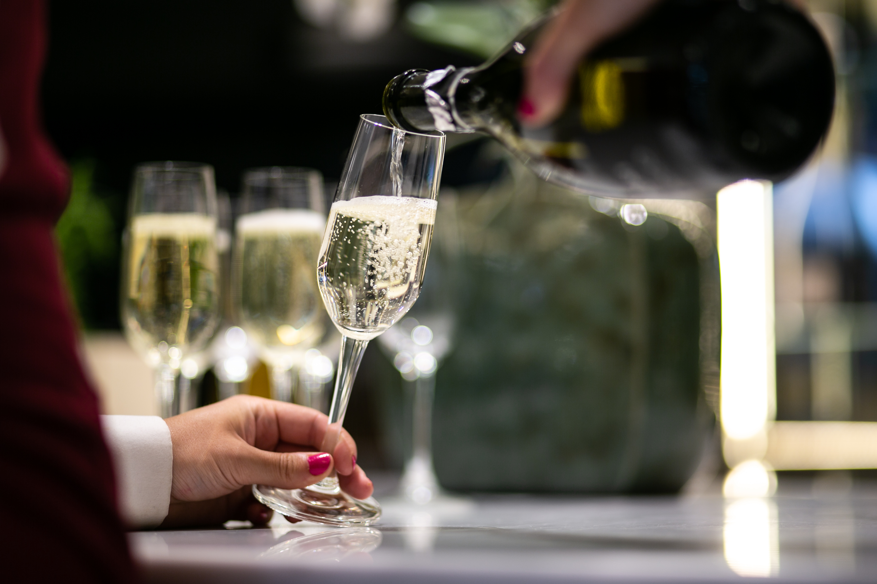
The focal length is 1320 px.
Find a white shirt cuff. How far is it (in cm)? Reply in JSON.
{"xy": [140, 467], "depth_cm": 76.2}
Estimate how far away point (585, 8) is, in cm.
91.4
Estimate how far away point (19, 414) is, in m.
0.552
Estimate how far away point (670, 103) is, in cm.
93.8
